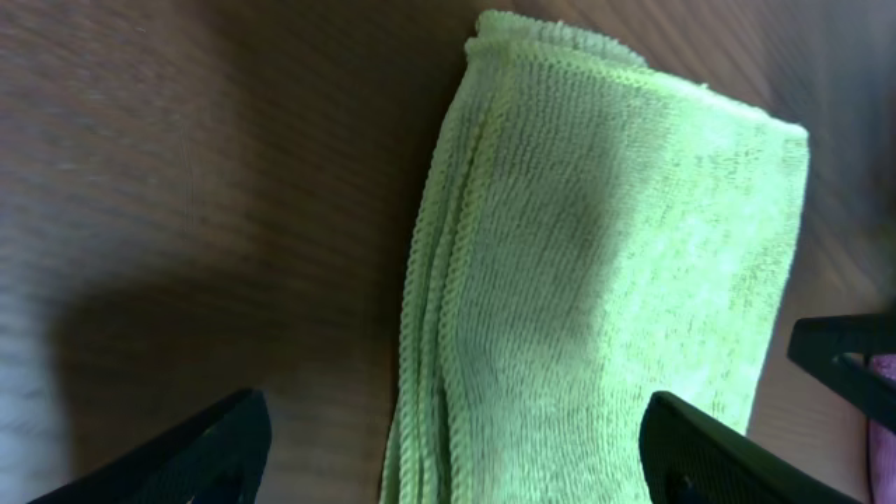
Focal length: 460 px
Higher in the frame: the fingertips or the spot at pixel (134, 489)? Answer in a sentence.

In the frame, the fingertips appear higher than the spot at pixel (134, 489).

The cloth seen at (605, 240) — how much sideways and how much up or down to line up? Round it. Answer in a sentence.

Pointing the fingers straight at the cloth seen at (605, 240) calls for a shift of 2 inches to the right and 0 inches up.

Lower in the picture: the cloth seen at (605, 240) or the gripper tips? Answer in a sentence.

The gripper tips are lower in the picture.

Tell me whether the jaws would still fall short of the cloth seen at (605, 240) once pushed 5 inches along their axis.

nope

